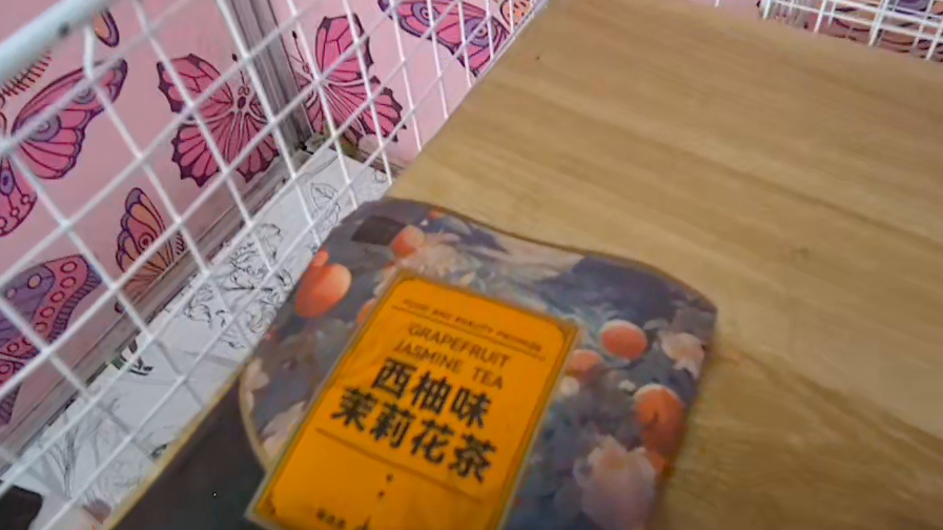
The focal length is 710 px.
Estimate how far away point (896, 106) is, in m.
0.162
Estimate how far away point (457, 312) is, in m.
0.129
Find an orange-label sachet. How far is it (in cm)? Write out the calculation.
Pixel: (387, 490)
Edge pixels: (324, 383), (517, 476)
Size in pixels = √((517 - 324)² + (476 - 383)²) = 214 px
Physical size ≈ 3.5 cm
Distance from the camera = focal length · physical size / size in pixels = 710 · 3.5 / 214 = 11.6 cm
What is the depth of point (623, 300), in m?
0.131
